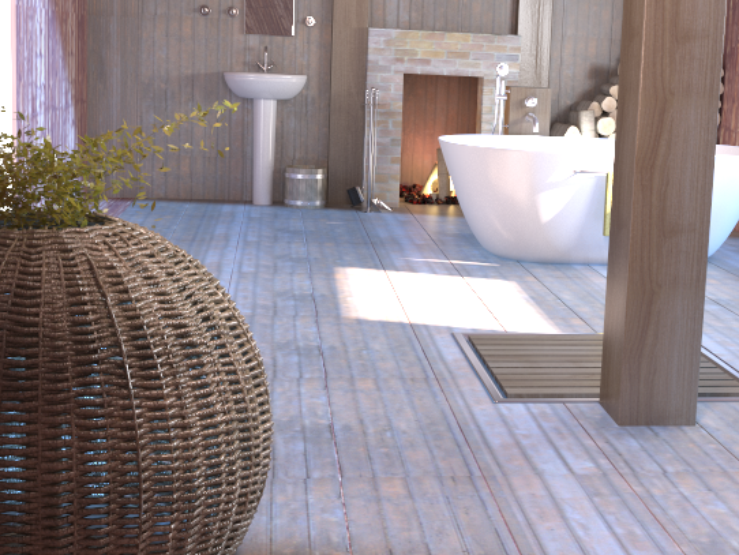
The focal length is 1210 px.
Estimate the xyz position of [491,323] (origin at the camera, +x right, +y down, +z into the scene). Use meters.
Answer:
(0.53, 0.20, 5.20)

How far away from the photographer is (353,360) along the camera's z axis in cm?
453

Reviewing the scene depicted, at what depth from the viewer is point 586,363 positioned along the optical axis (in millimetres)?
4528

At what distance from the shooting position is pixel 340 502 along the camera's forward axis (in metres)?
3.13

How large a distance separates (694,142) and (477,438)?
3.69ft

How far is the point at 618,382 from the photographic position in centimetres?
381

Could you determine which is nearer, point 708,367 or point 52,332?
point 52,332

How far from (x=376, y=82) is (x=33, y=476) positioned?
22.2 ft

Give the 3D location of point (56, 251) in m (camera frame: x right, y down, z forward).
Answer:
(-0.60, -0.05, 2.43)

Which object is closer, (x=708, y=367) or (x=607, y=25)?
(x=708, y=367)

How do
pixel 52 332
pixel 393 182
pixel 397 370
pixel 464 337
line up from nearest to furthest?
pixel 52 332
pixel 397 370
pixel 464 337
pixel 393 182

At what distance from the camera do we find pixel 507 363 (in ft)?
14.8

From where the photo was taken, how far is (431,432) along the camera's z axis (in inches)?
146

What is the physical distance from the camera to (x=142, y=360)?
2.36 meters

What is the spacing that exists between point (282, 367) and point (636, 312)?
135 centimetres

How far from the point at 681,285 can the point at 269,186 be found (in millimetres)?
5392

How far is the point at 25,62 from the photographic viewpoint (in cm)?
681

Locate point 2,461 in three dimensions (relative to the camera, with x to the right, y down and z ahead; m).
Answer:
(-0.64, 0.32, 2.24)

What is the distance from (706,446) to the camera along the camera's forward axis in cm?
361

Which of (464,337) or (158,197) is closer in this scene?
(464,337)

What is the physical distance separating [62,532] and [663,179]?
2.15 m

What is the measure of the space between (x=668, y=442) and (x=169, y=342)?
183 centimetres

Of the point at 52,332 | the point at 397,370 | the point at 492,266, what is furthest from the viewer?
the point at 492,266
